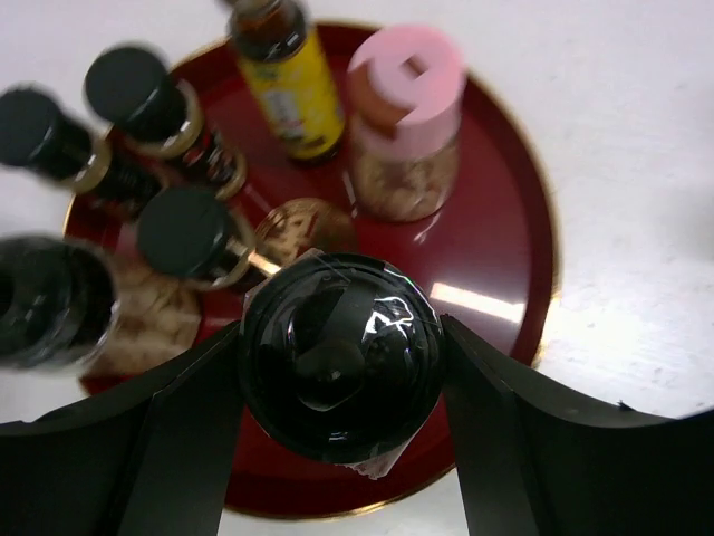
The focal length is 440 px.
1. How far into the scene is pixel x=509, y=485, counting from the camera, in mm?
79
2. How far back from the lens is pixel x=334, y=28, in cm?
28.5
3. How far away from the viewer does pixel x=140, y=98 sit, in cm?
19.1
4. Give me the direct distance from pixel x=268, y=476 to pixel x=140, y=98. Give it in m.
0.211
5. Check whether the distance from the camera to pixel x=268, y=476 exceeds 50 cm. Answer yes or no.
No
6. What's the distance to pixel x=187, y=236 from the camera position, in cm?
17.6
